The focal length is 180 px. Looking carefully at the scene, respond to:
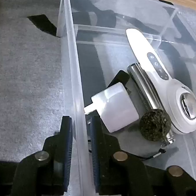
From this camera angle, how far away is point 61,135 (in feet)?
0.31

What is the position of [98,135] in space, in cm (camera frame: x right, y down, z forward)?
(0.0, 2.0, 9.6)

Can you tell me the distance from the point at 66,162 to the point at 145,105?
0.13 meters

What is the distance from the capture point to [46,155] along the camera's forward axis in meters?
0.08

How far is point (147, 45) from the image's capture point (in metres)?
0.22

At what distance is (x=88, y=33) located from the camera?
23.0 centimetres

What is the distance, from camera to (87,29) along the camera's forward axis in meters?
0.23

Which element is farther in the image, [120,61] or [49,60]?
[120,61]

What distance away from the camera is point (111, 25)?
0.740 ft

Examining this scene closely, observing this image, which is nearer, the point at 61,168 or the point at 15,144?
the point at 61,168

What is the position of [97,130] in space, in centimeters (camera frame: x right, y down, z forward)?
(0.0, 1.8, 10.1)

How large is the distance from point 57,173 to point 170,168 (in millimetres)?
51

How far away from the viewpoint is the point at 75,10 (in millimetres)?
196

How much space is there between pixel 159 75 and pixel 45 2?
0.20 meters

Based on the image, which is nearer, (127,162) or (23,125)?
(127,162)

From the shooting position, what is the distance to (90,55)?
22.4cm

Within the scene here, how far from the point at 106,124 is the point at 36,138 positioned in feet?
0.22

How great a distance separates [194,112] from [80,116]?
0.456 ft

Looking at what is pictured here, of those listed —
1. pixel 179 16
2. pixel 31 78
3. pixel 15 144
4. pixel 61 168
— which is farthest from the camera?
pixel 179 16

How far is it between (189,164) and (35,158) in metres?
0.18

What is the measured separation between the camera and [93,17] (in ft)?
0.69

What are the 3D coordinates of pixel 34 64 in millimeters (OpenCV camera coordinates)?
(-72, -38, 194)

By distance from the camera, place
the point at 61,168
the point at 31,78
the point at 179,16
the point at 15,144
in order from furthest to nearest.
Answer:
the point at 179,16 > the point at 31,78 > the point at 15,144 > the point at 61,168
